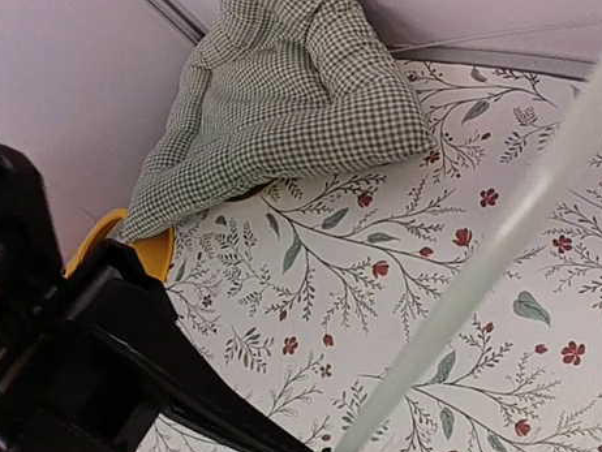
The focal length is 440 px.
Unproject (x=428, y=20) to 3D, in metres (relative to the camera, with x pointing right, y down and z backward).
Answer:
(0.136, -0.223, -0.432)

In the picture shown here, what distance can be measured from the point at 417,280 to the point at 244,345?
7.03 inches

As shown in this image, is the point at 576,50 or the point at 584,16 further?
the point at 576,50

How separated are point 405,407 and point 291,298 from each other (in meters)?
0.152

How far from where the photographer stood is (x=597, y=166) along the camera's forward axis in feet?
0.966

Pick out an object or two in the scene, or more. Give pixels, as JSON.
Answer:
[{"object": "thin pale pole", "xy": [501, 235]}]

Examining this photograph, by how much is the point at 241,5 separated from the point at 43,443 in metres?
0.498

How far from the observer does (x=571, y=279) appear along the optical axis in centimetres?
27.4

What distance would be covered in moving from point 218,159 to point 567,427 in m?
0.387

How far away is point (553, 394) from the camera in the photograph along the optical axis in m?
0.248

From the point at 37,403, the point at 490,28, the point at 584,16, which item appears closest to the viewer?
the point at 37,403

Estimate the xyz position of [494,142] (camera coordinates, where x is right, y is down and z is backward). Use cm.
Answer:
(16.8, -7.4, -35.9)

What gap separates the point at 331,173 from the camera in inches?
17.70

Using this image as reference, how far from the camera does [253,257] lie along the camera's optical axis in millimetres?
462

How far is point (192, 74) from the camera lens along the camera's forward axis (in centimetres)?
63.1

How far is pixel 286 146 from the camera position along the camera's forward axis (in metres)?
0.406

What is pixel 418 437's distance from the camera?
0.287 metres
